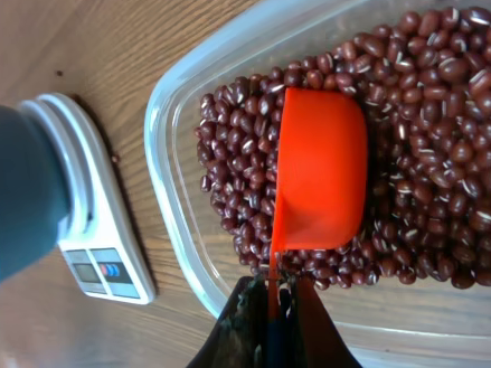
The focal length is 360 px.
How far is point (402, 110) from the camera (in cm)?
12.5
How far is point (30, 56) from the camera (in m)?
0.40
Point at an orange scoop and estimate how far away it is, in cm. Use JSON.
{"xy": [323, 131], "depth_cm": 11.9}
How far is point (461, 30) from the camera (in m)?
0.11
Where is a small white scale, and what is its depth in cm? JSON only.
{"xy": [96, 239], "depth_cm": 34.8}
